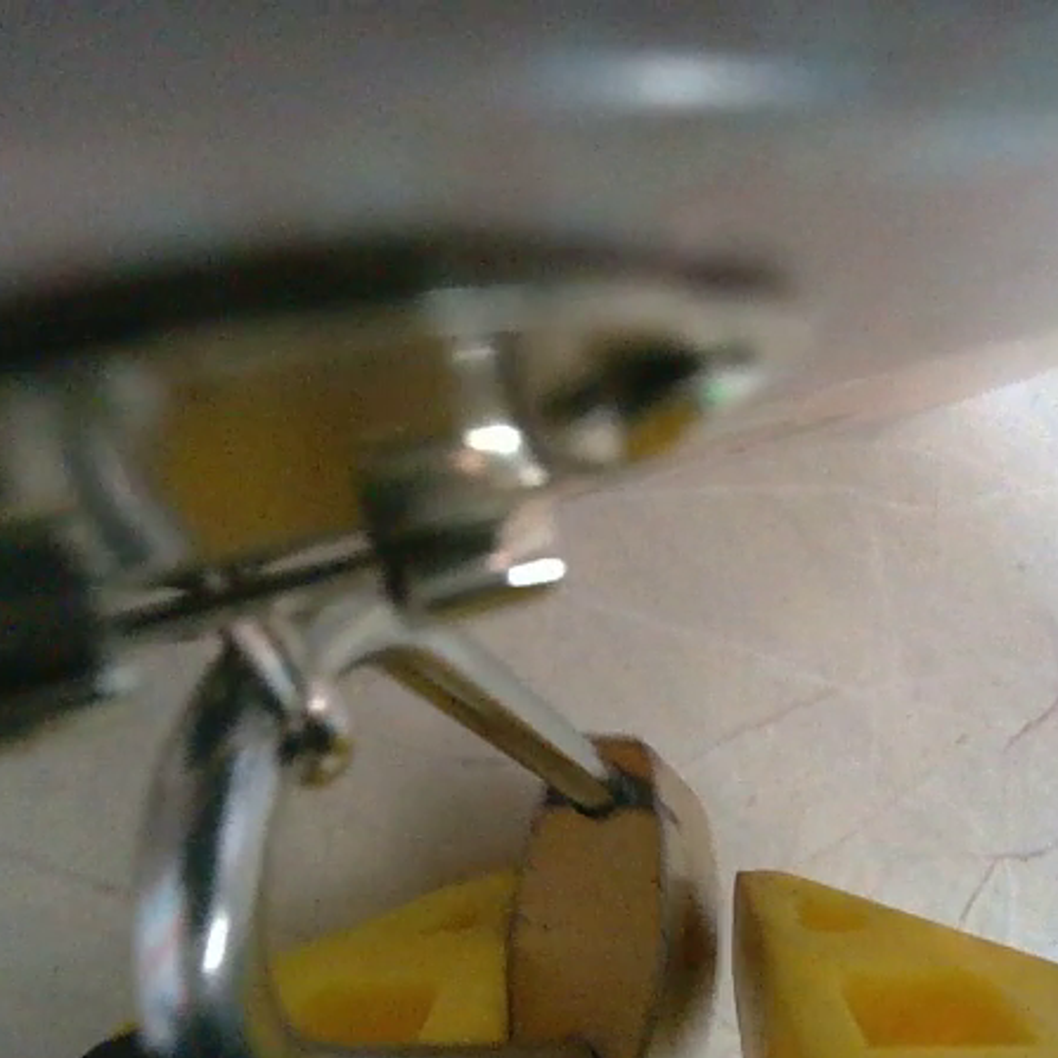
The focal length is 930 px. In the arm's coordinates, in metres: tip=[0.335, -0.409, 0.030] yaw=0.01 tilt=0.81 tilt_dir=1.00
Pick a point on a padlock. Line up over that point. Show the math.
Padlock: pixel (611, 929)
Spot straight below the gripper: (635, 922)
Error right in the image ≈ -0.008 m
Error up in the image ≈ 0.002 m
Image right, in the arm's axes = (cos(yaw), sin(yaw)) = (cos(0.01), sin(0.01)) = (1.000, 0.010)
Image up, in the arm's axes = (-sin(yaw), cos(yaw)) = (-0.010, 1.000)
Move = error right × image right + error up × image up = -0.008 × (1.000, 0.010) + 0.002 × (-0.010, 1.000) = (-0.008, 0.002) m
Goal = tip + move = (0.335, -0.409) + (-0.008, 0.002) = (0.327, -0.407) m
Distance to move = √((-0.008)² + 0.002²) = 0.008 m
Lined up before moving (within 0.02 m)? 0.008 < 0.02, so yes
